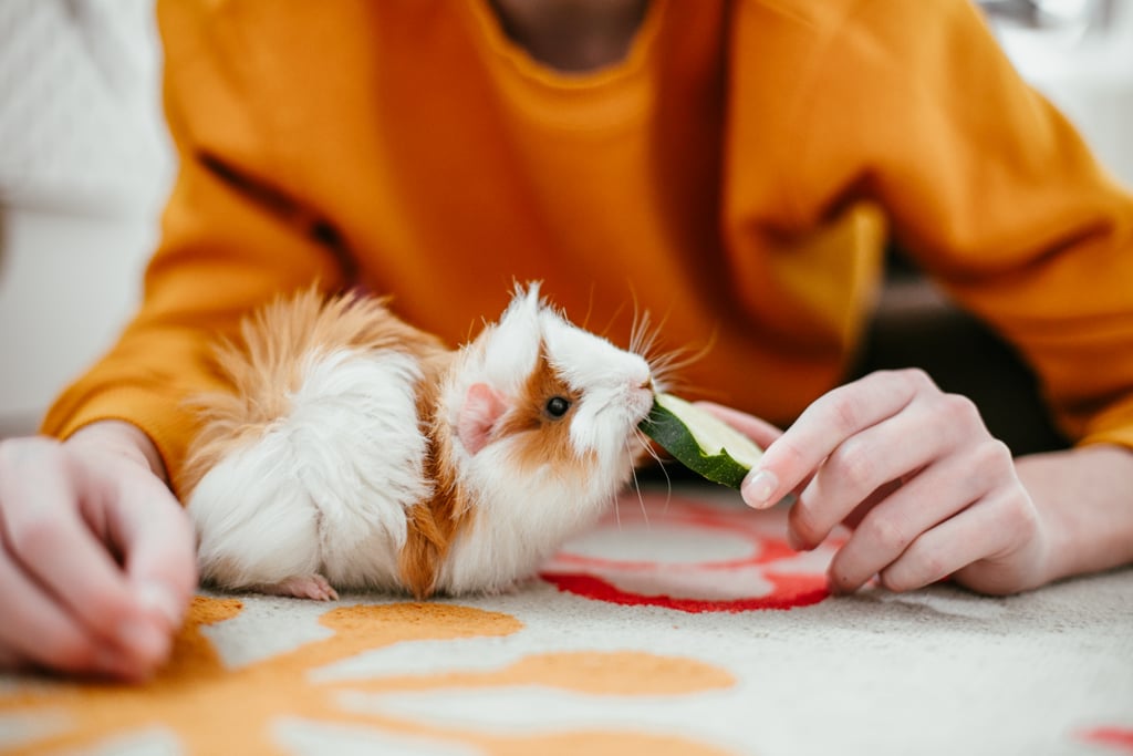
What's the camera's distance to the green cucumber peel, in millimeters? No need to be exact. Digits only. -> 502
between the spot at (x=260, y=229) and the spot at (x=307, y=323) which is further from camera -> spot at (x=260, y=229)
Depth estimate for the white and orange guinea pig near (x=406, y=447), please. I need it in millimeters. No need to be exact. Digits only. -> 527
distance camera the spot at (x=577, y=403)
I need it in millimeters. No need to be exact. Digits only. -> 540
